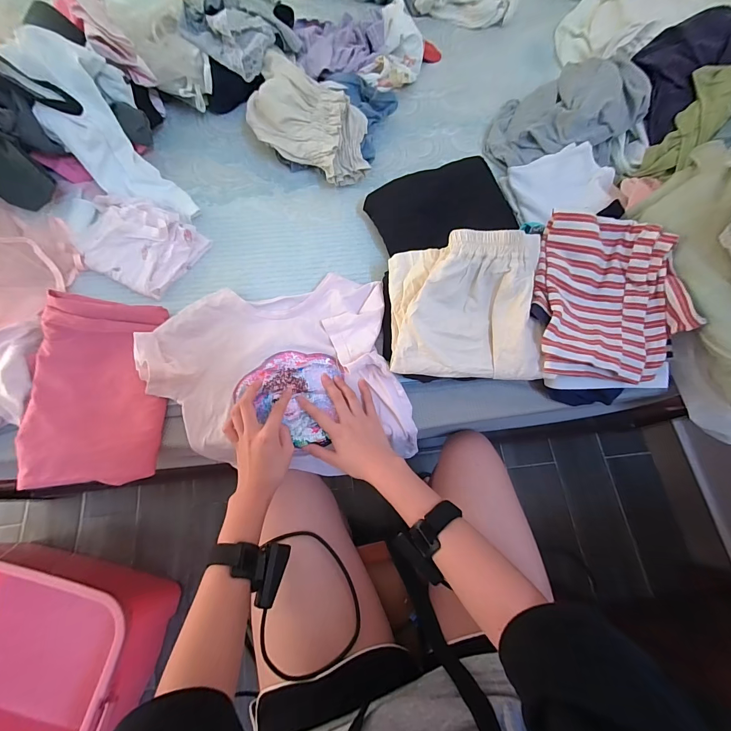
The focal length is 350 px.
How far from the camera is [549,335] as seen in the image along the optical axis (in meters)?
0.43

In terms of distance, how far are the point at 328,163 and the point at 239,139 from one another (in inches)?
9.09

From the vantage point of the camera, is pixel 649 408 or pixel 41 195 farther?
pixel 649 408

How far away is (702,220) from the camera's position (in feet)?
1.39

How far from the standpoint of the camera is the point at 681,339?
1.561ft

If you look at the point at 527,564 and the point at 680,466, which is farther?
the point at 680,466

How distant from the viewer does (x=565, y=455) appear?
1.01 meters

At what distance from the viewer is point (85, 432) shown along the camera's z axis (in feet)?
1.54

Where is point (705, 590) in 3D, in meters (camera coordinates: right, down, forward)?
(0.867, 0.575, 0.876)

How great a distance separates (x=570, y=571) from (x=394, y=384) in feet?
2.56

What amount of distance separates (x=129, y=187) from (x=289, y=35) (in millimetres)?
425

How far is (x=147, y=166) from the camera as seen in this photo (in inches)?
24.23

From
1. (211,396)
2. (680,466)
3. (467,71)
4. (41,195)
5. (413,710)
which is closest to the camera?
(413,710)

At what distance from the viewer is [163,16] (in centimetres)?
65.0

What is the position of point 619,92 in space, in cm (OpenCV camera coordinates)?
(43.0, -46.1, 58.8)

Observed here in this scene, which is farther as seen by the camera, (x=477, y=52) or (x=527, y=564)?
(x=477, y=52)

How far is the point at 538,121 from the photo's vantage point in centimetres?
62.8

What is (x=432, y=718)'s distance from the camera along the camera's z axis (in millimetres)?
347

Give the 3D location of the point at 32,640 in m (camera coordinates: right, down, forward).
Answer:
(-0.859, 0.708, 0.895)

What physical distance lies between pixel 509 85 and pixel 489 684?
101.6 centimetres

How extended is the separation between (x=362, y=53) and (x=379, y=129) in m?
0.14

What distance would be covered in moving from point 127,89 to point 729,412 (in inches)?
42.13

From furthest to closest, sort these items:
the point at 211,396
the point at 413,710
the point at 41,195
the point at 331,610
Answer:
the point at 41,195
the point at 211,396
the point at 331,610
the point at 413,710
